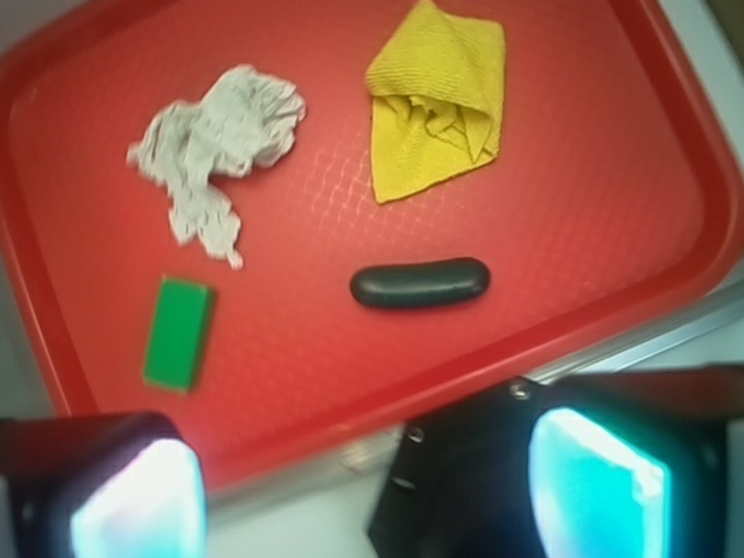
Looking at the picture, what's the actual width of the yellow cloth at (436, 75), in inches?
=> 2.8 inches
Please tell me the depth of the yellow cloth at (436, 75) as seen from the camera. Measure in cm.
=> 22.7 centimeters
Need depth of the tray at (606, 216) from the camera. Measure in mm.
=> 256 millimeters
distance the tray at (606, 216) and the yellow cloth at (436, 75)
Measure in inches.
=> 4.8 inches
